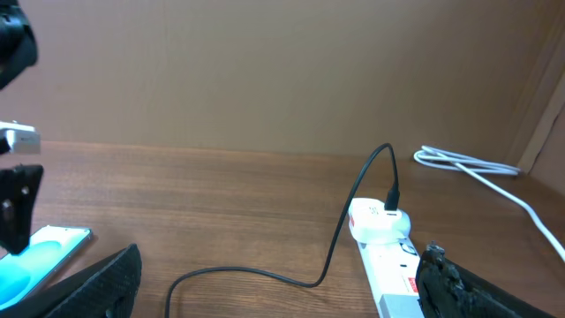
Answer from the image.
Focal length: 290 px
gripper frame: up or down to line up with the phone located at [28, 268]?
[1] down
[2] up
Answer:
1
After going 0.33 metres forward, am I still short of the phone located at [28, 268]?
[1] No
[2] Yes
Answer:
1
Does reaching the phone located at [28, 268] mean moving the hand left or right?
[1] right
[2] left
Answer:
2
